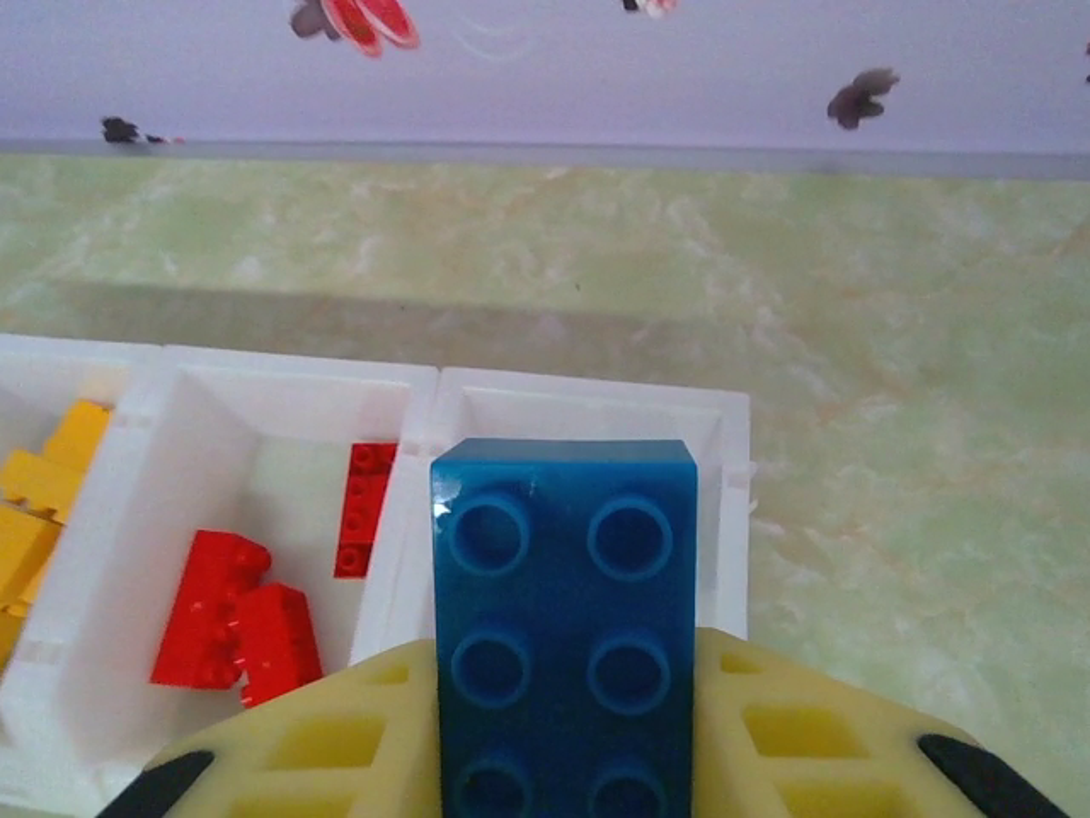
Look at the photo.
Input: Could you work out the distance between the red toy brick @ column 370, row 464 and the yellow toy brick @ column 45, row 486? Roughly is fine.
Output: 0.15 m
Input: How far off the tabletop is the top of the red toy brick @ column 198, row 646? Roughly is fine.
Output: 0.04 m
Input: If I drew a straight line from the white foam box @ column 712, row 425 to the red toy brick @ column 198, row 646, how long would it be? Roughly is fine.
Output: 0.23 m
